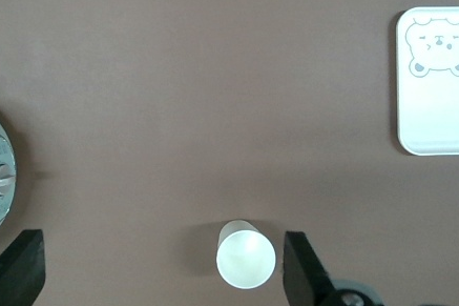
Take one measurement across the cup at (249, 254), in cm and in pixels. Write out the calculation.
Real span ≈ 7.4 cm
Edge pixels: (216, 254), (274, 254)
Apparent span = 274 − 216 = 58 px
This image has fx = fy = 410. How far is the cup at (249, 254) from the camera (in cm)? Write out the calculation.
Depth = focal length × real span ÷ apparent span = 410 × 7.4 ÷ 58 = 52.3 cm
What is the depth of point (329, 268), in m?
0.613
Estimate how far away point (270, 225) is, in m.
0.613
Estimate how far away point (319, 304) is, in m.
0.110
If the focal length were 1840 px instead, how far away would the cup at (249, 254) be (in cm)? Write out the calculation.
Depth = focal length × real span ÷ apparent span = 1840 × 7.4 ÷ 58 = 234.8 cm
